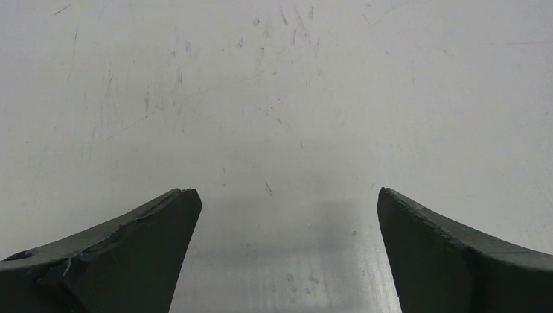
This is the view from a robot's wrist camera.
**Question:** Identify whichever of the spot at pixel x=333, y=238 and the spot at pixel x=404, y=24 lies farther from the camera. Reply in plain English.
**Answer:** The spot at pixel x=404, y=24 is farther.

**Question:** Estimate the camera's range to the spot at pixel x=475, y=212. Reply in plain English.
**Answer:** The camera is 17.0 centimeters from the spot at pixel x=475, y=212.

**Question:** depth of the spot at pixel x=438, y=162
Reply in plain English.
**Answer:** That's 17.8 centimeters.

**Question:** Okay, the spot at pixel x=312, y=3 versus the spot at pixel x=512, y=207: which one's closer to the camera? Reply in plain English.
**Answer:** The spot at pixel x=512, y=207 is in front.

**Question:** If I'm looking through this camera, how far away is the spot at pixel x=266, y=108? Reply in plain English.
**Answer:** The camera is 18.9 centimeters from the spot at pixel x=266, y=108.

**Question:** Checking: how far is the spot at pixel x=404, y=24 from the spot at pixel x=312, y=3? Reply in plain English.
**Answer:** 6.1 centimeters or so.

